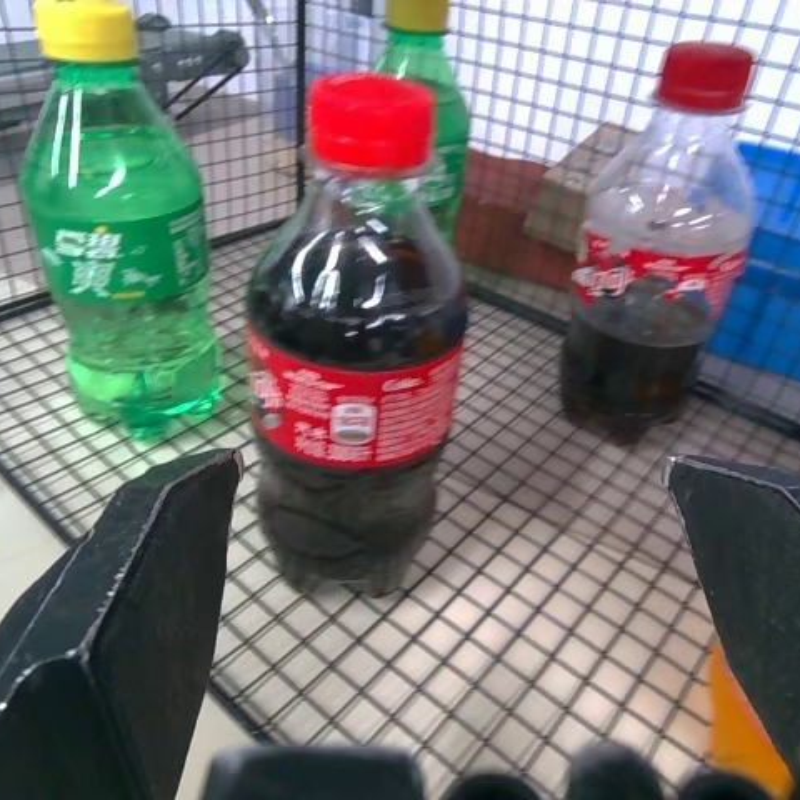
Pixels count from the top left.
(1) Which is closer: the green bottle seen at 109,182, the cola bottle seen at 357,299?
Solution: The cola bottle
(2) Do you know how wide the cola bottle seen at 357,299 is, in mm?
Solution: 62 mm
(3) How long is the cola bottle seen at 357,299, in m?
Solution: 0.163 m
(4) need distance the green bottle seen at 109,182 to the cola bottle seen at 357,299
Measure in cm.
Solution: 12.3 cm
